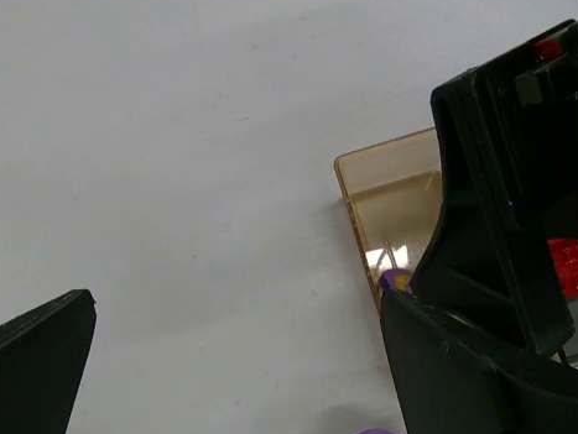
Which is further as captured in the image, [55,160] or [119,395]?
[55,160]

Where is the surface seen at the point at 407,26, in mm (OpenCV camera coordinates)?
(91, -147, 390)

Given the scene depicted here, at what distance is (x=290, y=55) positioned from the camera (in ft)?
1.300

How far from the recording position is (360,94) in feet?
1.243

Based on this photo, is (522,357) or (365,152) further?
(365,152)

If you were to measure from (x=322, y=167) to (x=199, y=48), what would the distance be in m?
0.150

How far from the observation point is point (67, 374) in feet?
0.412

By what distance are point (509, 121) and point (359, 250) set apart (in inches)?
8.07

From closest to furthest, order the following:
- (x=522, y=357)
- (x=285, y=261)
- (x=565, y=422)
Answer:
(x=565, y=422) < (x=522, y=357) < (x=285, y=261)

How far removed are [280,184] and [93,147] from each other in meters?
0.163

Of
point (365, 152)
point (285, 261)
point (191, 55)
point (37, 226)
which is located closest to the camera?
point (365, 152)

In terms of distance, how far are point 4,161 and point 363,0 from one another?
33.0 cm

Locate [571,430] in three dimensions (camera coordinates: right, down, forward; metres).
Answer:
(0.036, 0.028, 0.063)

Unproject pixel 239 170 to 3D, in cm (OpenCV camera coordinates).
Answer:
(-3.8, -3.6, 37.3)

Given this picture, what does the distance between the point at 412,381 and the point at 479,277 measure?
0.080m

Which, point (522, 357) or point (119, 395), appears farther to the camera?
point (119, 395)

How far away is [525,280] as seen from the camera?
0.159 metres

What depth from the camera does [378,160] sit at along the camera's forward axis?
0.311m

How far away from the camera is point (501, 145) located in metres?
0.146

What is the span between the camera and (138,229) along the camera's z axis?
0.370 m

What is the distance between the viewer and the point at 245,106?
0.388 metres

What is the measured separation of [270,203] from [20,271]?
0.688 ft

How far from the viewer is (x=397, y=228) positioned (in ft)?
1.133
